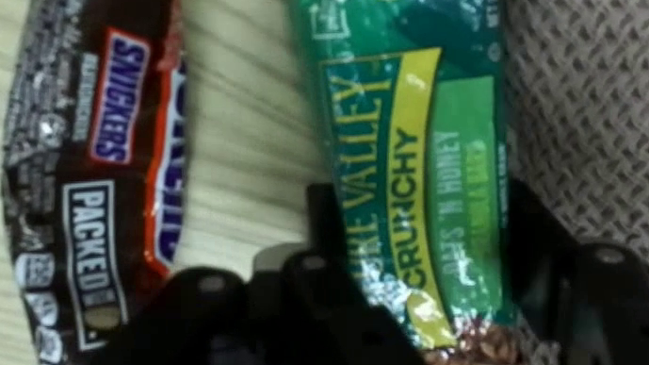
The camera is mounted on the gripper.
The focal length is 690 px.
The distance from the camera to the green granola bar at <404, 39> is 0.132 m.
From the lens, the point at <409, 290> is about 0.150 m away.
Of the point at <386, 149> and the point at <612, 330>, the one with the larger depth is the point at <386, 149>.
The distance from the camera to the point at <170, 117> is 0.148 m.
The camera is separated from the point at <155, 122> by 0.146 m.
